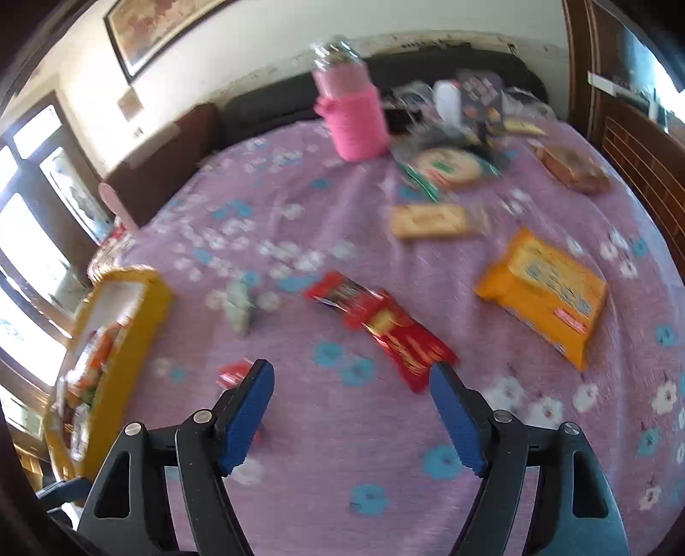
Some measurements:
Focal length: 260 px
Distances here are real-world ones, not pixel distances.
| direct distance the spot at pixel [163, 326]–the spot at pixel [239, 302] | 4.9 in |
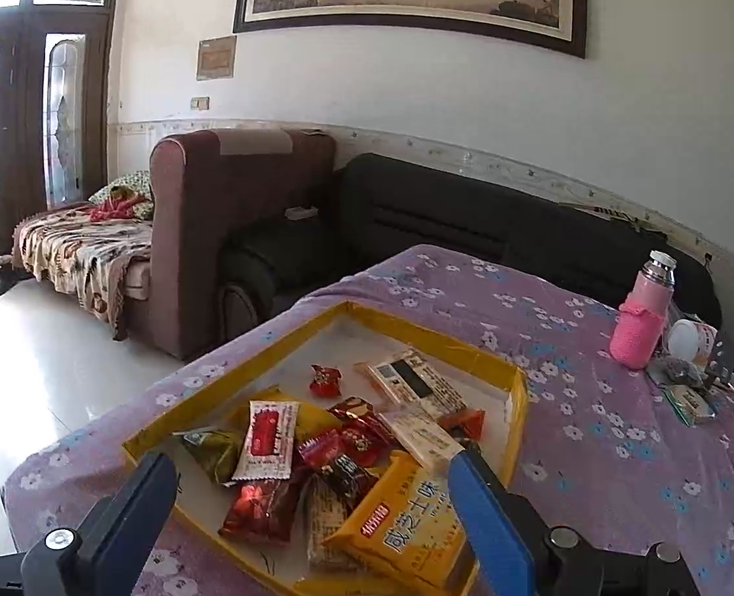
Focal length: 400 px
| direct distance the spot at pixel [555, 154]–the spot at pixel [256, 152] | 51.5 in |
